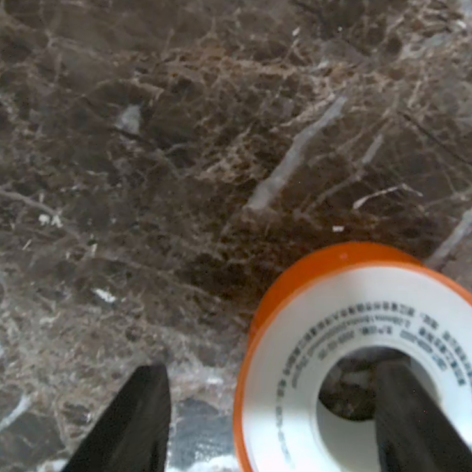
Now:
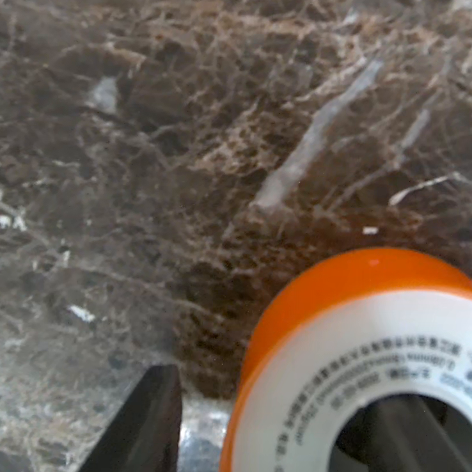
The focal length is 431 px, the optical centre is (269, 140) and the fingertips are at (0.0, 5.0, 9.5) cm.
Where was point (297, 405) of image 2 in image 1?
[293, 357]
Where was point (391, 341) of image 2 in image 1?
[363, 305]
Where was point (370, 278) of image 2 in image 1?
[345, 260]
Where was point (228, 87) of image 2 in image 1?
[227, 114]
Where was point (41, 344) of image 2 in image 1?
[70, 321]
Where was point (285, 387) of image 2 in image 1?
[283, 343]
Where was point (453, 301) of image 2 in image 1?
[409, 275]
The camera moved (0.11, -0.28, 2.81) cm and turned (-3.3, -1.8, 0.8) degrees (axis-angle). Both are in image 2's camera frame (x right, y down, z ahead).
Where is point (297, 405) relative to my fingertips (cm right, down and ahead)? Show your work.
Same point in image 1: (293, 357)
Lens distortion: small
Corrected for the turn = (293, 357) rotated by (3.3, 1.8, -0.8) degrees = (309, 327)
Shift in y = 327 - 405 = -78 px
Pixels from centre = 327 - 140 = 187 px
Depth = (focal length × move down - pixels from centre × move ahead) / shift = (431 × (-0.28) - 187 × 2.81) / (-78) = (-120.68 - 525.47) / (-78) = -646.15 / (-78) = 8.3 cm
Right of the camera ≈ 0.5 cm
Down from the camera ≈ 4.8 cm
From the fingertips = (right, down, depth) - fingertips = (0.5, 4.8, 8.3) - (0.0, 5.0, 9.5) = (0.5, -0.2, -1.2) cm
Between the fingers? yes
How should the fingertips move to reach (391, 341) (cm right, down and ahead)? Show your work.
Same point in image 1: (363, 305)
Lens distortion: small
Corrected for the turn = (363, 305) rotated by (3.3, 1.8, -0.8) degrees = (377, 277)
Shift in y = 277 - 341 = -64 px
Pixels from centre = 277 - 140 = 137 px
Depth = (focal length × move down - pixels from centre × move ahead) / shift = (431 × (-0.28) - 137 × 2.81) / (-64) = (-120.68 - 384.97) / (-64) = -505.65 / (-64) = 7.9 cm
Right of the camera ≈ 2.2 cm
Down from the camera ≈ 3.4 cm
From the fingertips = (right, down, depth) - fingertips = (2.2, 3.4, 7.9) - (0.0, 5.0, 9.5) = (2.2, -1.6, -1.6) cm
Between the fingers? no
